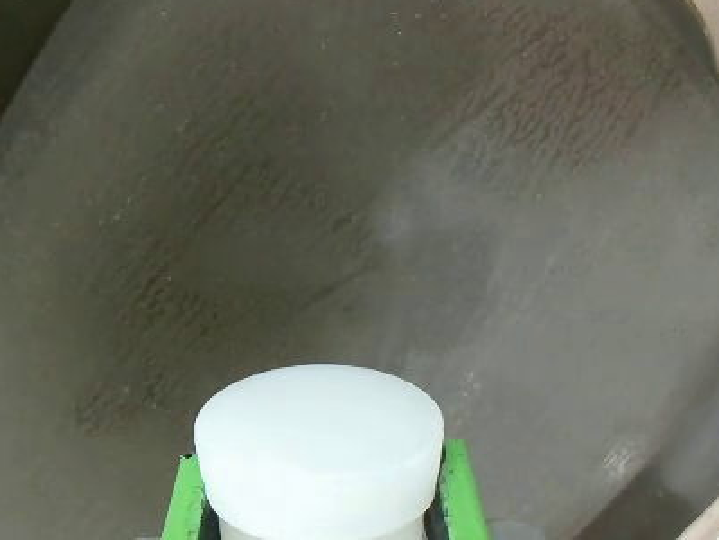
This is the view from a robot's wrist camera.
Prompt: distance camera the spot at (x=20, y=242)
Response: roughly 16.7 centimeters

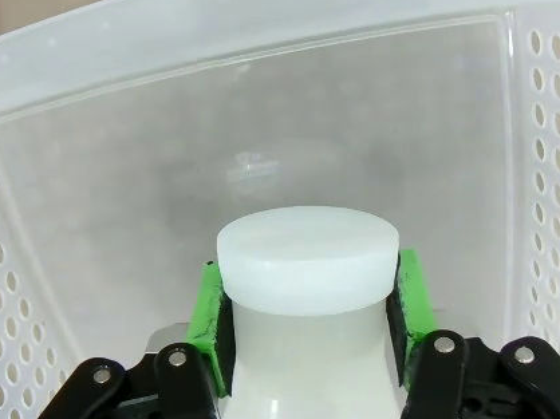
Prompt: distance camera the spot at (x=519, y=299)
Response: roughly 18.1 centimeters

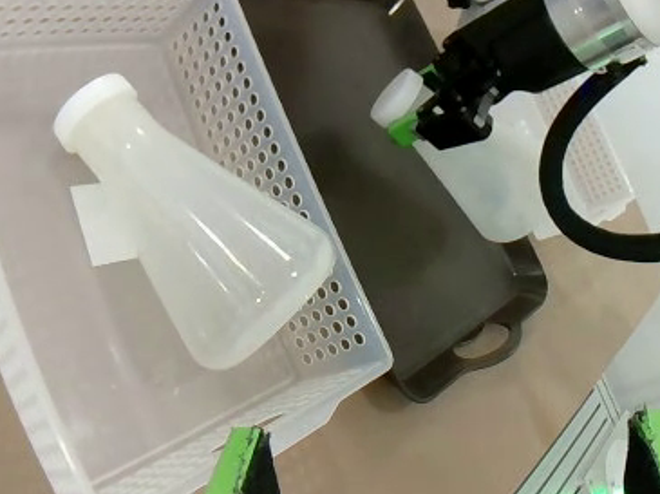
Prompt: distance camera the spot at (x=241, y=96)
Response: roughly 42.4 centimeters

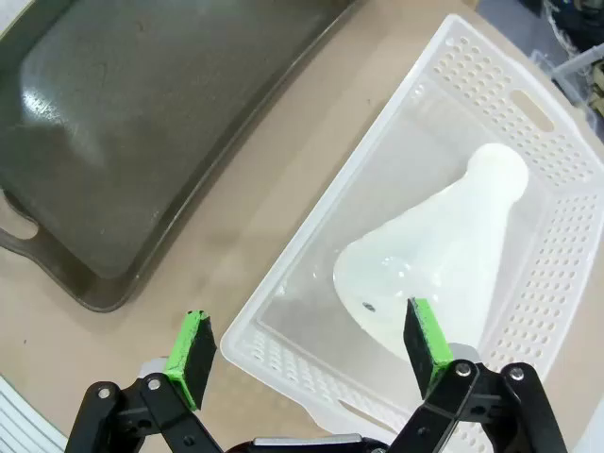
Prompt: distance camera the spot at (x=229, y=42)
Response: roughly 28.2 centimeters

